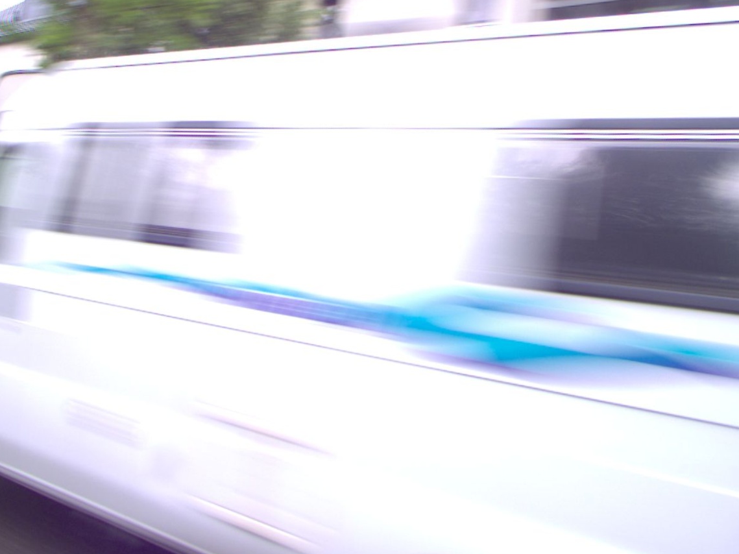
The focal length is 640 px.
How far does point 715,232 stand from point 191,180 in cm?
262

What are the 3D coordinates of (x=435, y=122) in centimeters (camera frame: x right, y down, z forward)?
(22, -51, 225)

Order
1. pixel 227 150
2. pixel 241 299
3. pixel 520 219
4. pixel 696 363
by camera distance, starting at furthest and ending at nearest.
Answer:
pixel 227 150 > pixel 241 299 > pixel 520 219 > pixel 696 363

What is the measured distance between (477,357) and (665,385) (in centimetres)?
50

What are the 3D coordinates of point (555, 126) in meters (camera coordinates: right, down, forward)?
(0.56, -0.44, 2.03)

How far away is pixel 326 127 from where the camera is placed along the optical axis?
2.40 m

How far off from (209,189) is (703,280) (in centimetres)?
254

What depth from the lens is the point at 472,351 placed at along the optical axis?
201cm

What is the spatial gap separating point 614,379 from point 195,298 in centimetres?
149

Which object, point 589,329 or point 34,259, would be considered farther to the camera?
point 34,259

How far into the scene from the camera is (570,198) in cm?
349

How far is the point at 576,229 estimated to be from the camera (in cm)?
374

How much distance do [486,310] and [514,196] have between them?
0.36 meters

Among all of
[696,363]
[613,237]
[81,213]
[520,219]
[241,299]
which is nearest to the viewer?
[696,363]

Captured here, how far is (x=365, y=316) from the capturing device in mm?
2198

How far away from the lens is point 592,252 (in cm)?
369

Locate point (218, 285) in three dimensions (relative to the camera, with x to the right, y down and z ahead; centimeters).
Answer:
(-59, 3, 243)

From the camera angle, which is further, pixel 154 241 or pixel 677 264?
pixel 677 264

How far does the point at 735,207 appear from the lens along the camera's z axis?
3393 millimetres

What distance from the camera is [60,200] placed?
9.52 ft

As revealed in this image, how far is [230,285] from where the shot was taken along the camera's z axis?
7.91ft

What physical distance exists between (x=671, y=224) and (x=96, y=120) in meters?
2.96
